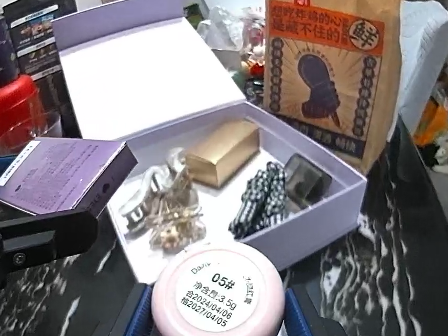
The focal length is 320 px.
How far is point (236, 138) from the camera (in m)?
0.384
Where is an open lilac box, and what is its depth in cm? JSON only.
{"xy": [336, 209], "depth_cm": 27.5}
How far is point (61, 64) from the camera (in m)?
0.436
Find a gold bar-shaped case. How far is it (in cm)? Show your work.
Pixel: (224, 157)
Opposite edges: (211, 134), (238, 171)
Size in the image = √((238 - 211)² + (171 - 134)²) = 46 px
Real size ≈ 5.5 cm
Depth = focal length · real size / size in the image = 320 · 5.5 / 46 = 38.3 cm
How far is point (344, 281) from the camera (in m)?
0.265
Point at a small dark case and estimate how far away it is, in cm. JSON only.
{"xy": [305, 175], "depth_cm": 31.6}
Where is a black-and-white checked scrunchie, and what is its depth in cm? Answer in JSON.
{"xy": [260, 202], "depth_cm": 29.5}
